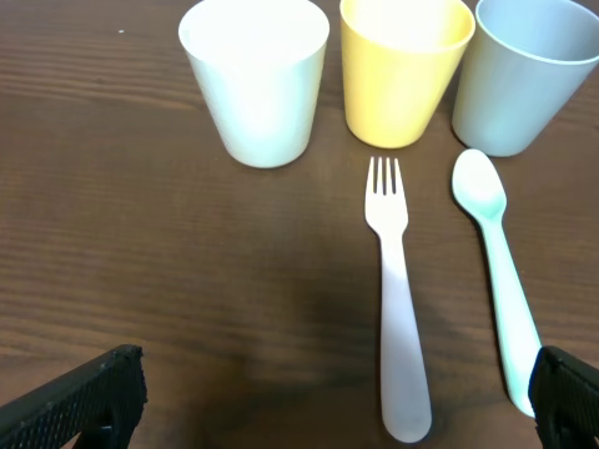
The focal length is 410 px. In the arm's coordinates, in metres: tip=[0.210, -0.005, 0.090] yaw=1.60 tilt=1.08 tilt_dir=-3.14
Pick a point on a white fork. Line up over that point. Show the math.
White fork: at (402, 374)
Where the gripper would land: (315, 436)
Offset right in the image ≈ 0.041 m
Offset up in the image ≈ 0.027 m
Image right, in the arm's axes = (cos(yaw), sin(yaw)) = (cos(1.60), sin(1.60)) = (-0.029, 1.000)
Image up, in the arm's axes = (-sin(yaw), cos(yaw)) = (-1.000, -0.029)
Move = offset right × image right + offset up × image up = 0.041 × (-0.029, 1.000) + 0.027 × (-1.000, -0.029) = (-0.028, 0.040) m
New position = tip + move = (0.210, -0.005) + (-0.028, 0.040) = (0.182, 0.035) m
Distance to move = √((-0.028)² + 0.040²) = 0.049 m
Lined up already (within 0.02 m)? 0.049 ≥ 0.02, so no
